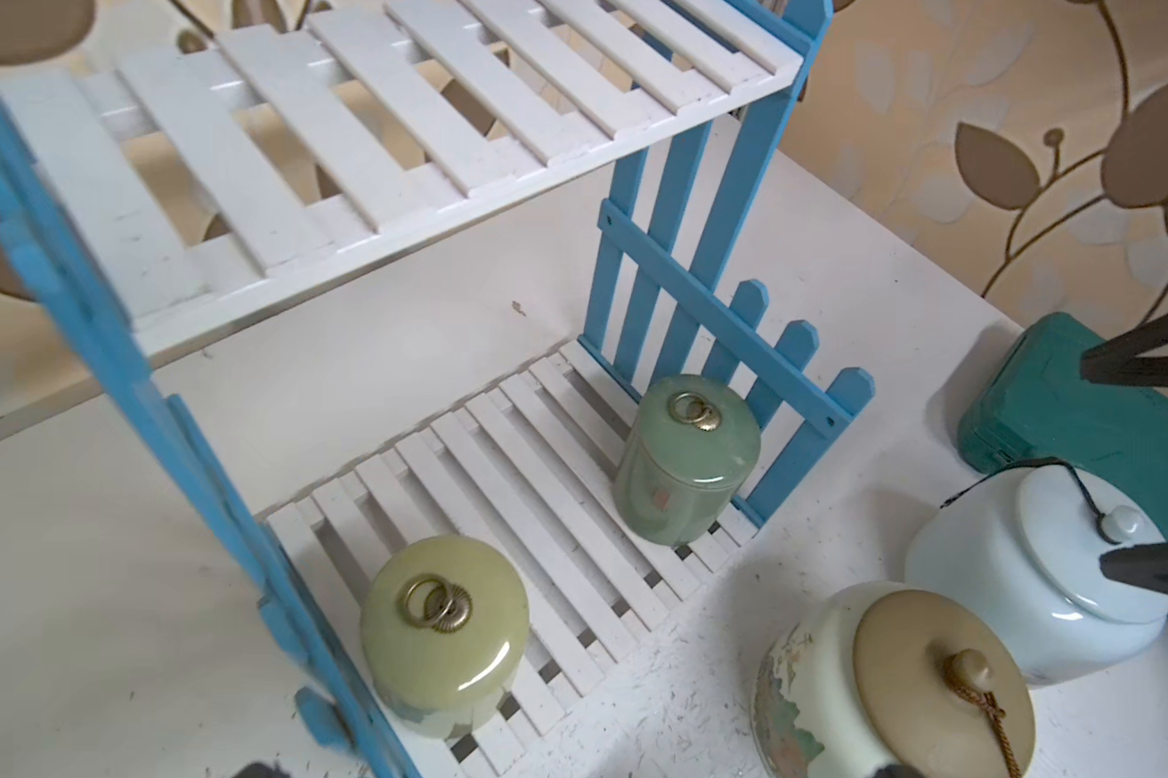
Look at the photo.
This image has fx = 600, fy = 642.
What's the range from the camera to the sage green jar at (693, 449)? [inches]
13.9 inches.
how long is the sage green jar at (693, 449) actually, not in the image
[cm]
10.7 centimetres.
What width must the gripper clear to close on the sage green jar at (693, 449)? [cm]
7.3 centimetres.
